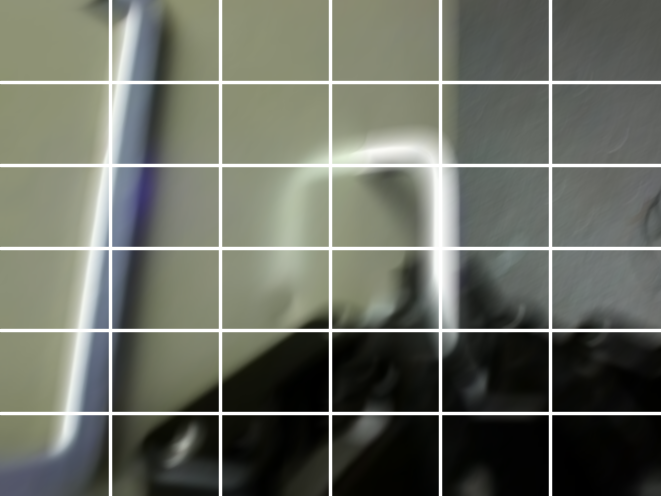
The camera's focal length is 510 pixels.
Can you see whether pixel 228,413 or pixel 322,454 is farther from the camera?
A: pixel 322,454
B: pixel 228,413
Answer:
A
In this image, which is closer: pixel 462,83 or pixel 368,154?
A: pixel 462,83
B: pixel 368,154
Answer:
B
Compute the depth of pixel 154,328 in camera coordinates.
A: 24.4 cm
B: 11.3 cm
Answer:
B
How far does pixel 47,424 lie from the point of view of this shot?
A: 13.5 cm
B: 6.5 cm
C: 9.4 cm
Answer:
C
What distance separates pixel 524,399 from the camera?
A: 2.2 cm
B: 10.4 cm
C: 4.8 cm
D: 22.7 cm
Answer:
B
